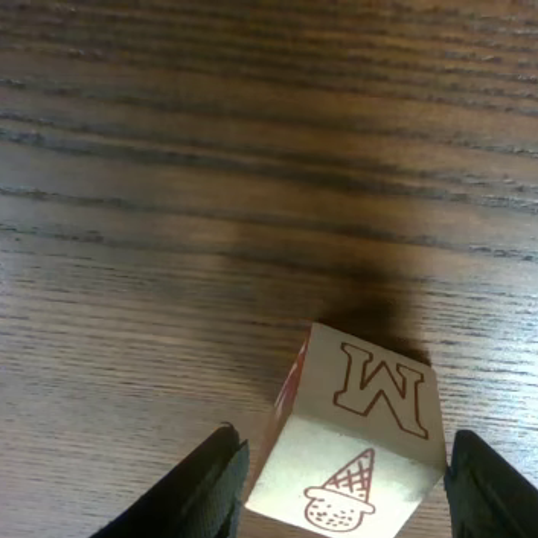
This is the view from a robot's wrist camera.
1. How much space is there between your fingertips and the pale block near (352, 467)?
7 mm.
